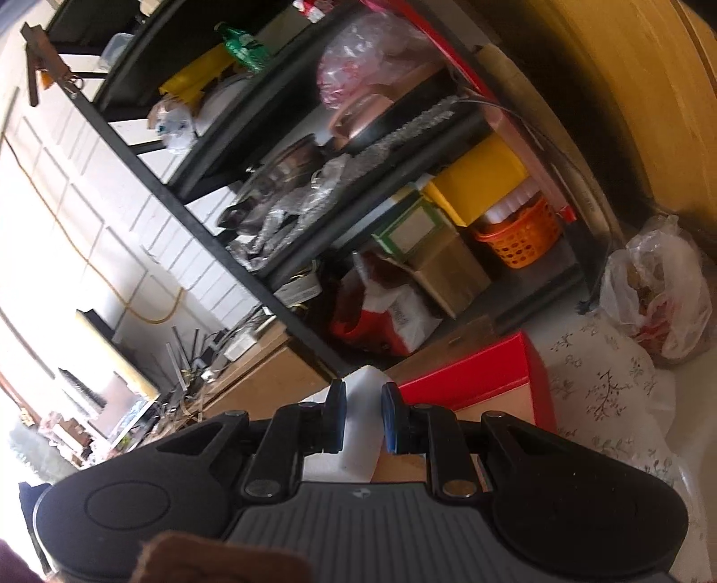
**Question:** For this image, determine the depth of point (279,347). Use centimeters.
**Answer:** 71.1

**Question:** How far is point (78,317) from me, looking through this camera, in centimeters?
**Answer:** 95.3

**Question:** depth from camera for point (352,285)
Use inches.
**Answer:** 32.3

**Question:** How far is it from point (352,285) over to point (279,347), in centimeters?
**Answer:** 23.8

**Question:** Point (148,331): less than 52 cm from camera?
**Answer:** nope

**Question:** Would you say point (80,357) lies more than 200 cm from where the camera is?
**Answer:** nope

